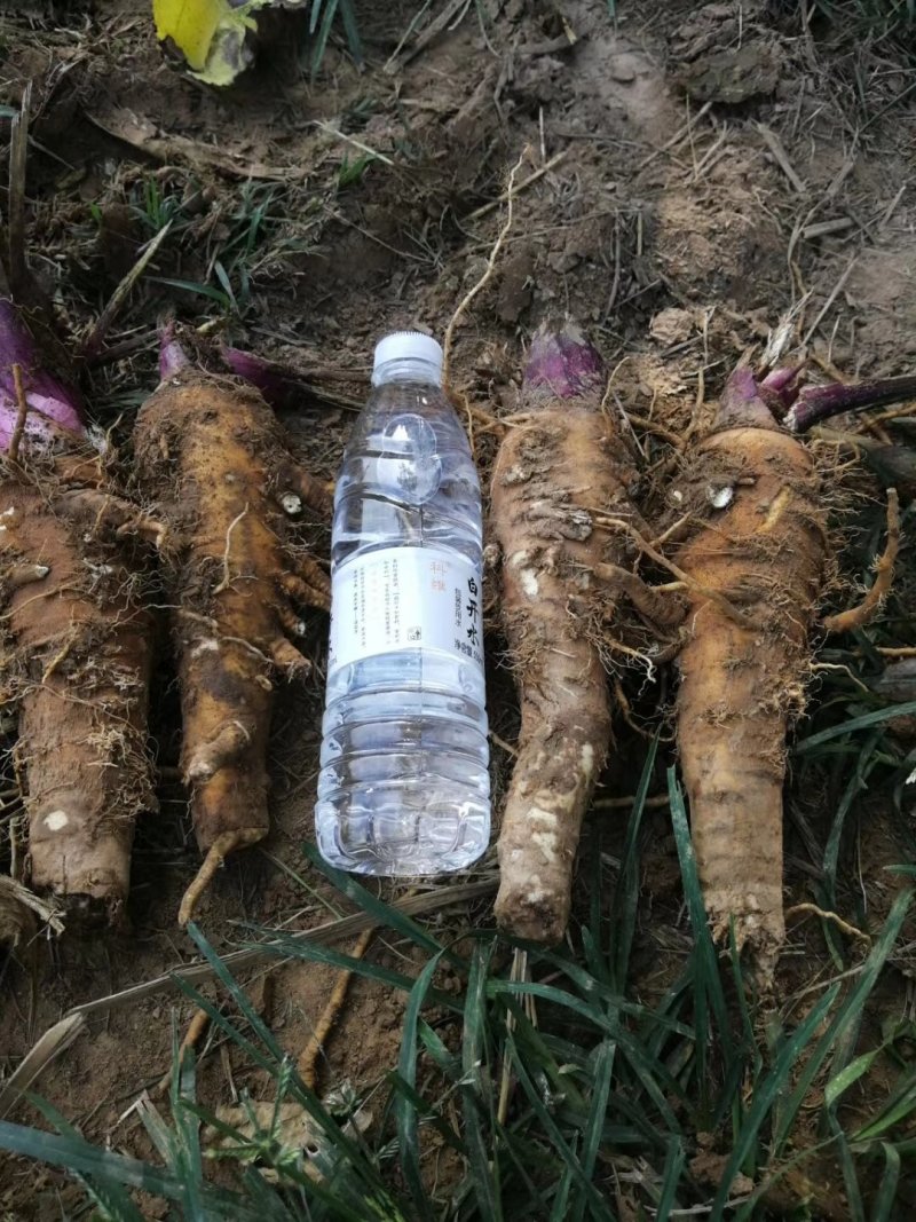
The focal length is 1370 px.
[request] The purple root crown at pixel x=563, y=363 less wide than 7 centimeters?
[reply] yes
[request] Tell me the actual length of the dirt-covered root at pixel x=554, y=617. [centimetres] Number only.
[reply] 25.5
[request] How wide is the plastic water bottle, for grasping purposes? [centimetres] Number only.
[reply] 6.0
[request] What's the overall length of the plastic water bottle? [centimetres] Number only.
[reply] 21.9
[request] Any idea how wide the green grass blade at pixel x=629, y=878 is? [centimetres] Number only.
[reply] 0.7
